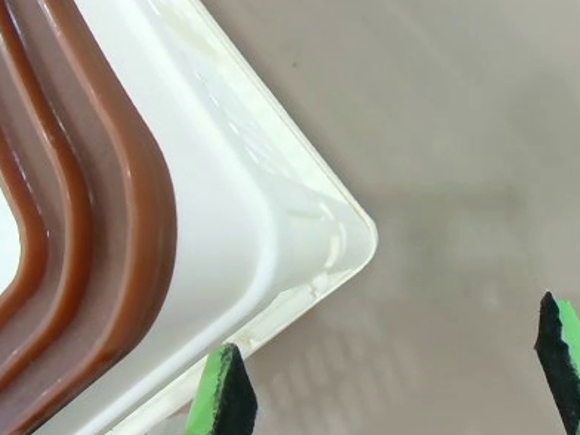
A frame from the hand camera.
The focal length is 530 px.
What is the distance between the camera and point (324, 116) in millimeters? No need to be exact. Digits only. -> 255
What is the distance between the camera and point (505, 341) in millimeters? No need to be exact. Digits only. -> 226
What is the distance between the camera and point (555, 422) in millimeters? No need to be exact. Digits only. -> 216
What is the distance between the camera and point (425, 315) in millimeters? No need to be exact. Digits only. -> 236
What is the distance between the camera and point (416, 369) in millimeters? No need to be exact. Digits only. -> 236
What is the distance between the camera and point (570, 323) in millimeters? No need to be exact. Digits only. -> 121
